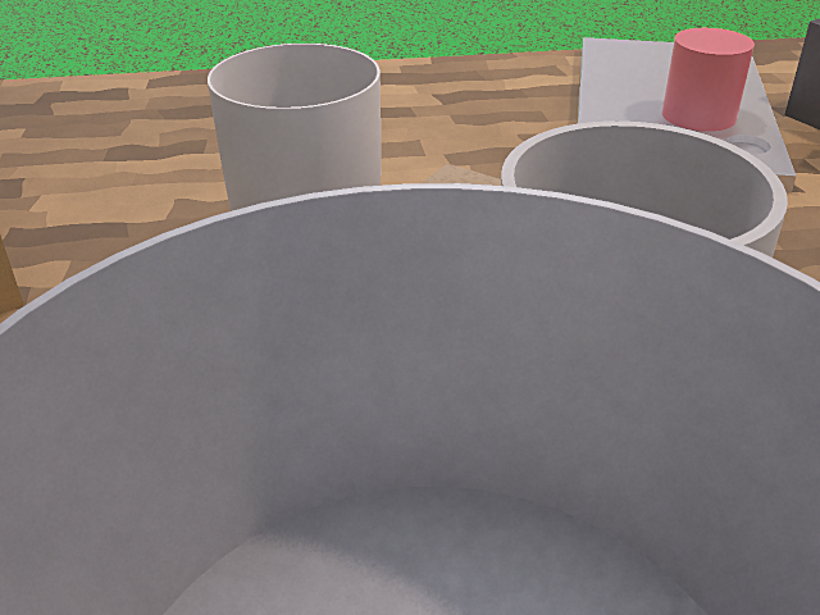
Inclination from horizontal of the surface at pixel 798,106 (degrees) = 90
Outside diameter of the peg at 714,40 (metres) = 0.04
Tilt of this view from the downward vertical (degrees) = 53
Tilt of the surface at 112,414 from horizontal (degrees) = 84
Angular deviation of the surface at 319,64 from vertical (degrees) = 0
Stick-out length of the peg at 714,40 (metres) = 0.05
